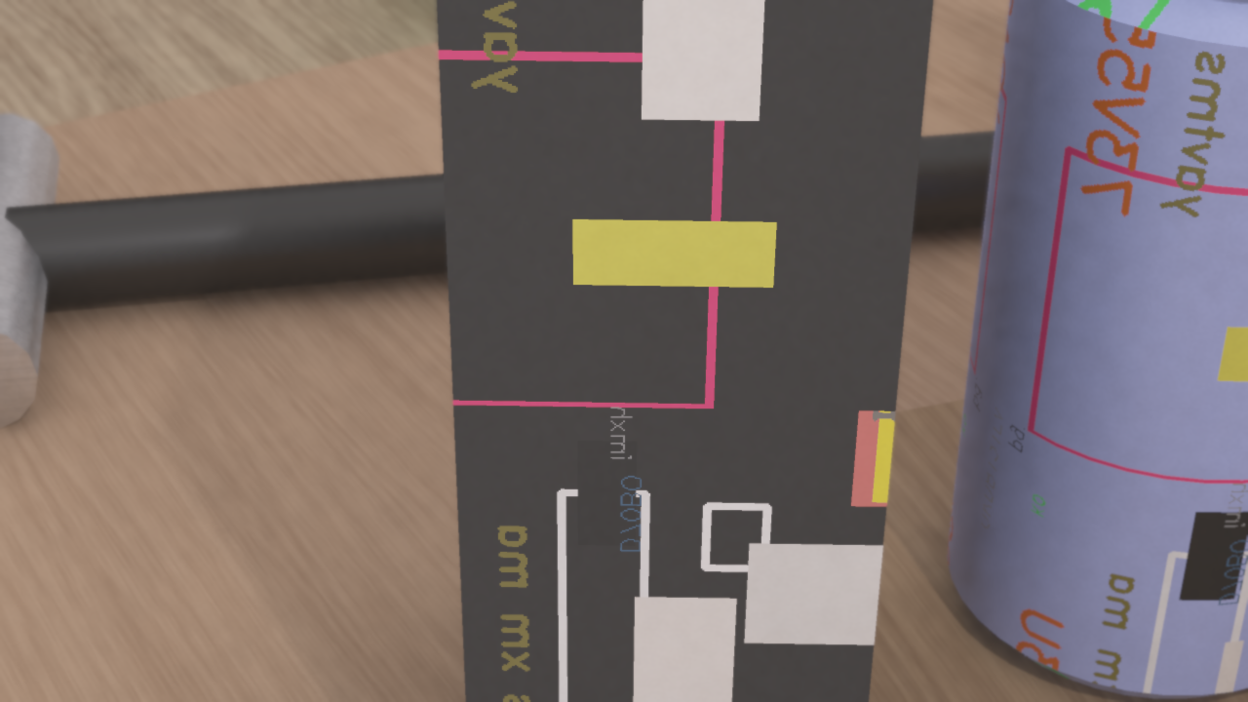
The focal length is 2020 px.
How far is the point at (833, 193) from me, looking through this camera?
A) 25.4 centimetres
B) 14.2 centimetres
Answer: A
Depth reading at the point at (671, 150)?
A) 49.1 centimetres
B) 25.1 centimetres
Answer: B
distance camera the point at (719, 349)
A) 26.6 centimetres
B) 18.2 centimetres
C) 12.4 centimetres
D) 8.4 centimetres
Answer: A
